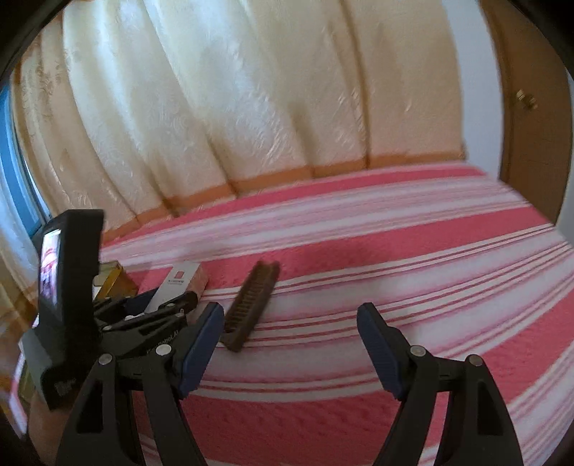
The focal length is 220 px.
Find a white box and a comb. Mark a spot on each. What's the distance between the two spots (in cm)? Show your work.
White box: pixel (178, 283), depth ≈ 20.9 cm
Comb: pixel (251, 305), depth ≈ 18.4 cm
Gap in the image plane ≈ 8.6 cm
Depth gap = 20.9 − 18.4 = 2.5 cm
Straight-line distance = √(gap in the image plane² + depth gap²) = √(8.6² + 2.5²) = 9.0 cm
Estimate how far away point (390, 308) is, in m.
0.16
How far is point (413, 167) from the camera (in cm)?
36.3
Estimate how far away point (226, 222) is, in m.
0.35
